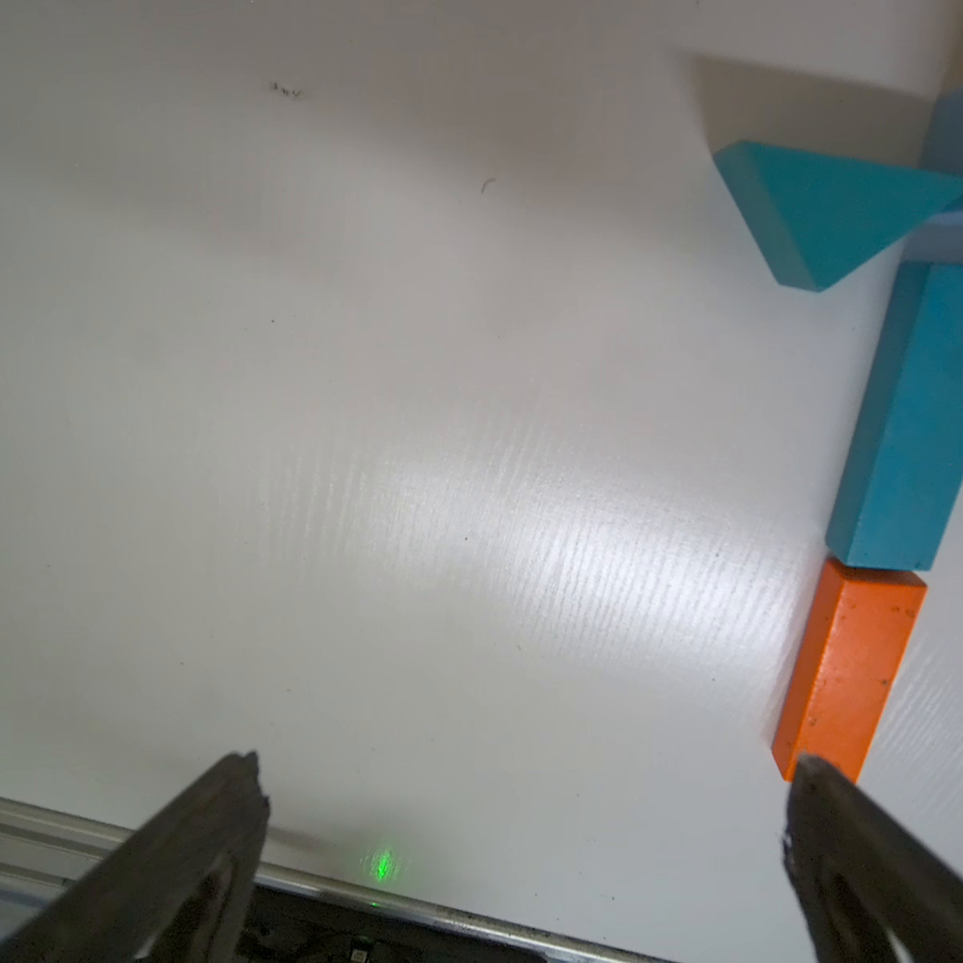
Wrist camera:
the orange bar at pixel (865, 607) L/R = right
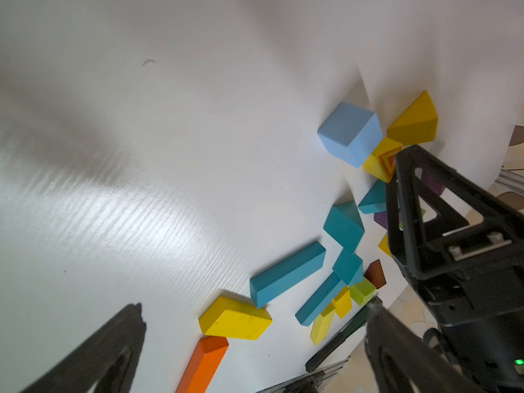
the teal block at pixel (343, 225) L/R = right
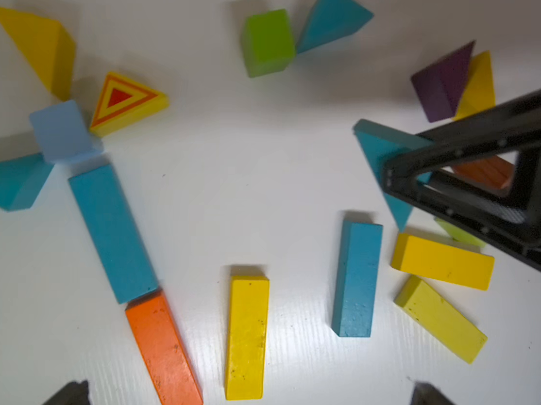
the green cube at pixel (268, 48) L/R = right
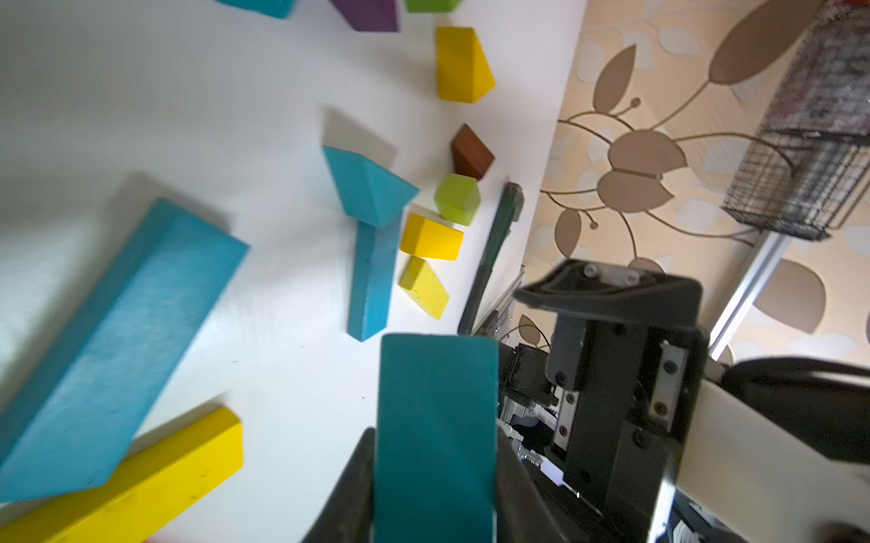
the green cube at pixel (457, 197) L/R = right
